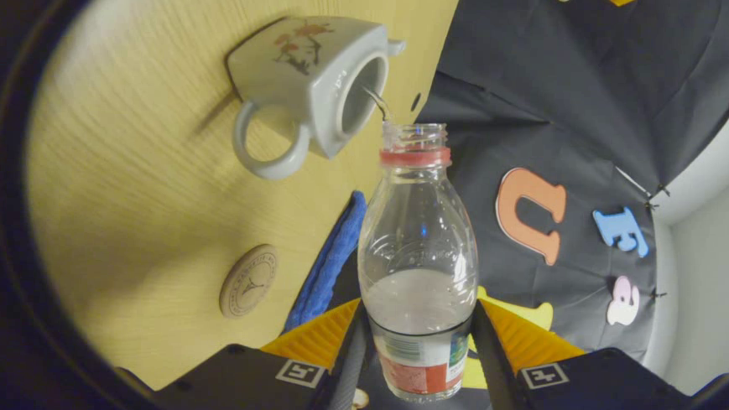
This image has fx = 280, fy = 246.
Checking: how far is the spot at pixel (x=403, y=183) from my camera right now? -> approx. 11.1 centimetres
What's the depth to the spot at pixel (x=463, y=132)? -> approx. 92.5 centimetres
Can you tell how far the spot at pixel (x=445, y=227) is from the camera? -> approx. 10.7 centimetres
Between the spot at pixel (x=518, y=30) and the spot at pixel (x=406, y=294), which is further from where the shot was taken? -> the spot at pixel (x=518, y=30)
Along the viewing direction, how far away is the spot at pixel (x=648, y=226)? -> approx. 90.7 centimetres
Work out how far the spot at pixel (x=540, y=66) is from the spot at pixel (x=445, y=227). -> approx. 118.6 centimetres
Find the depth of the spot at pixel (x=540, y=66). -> approx. 80.6 centimetres
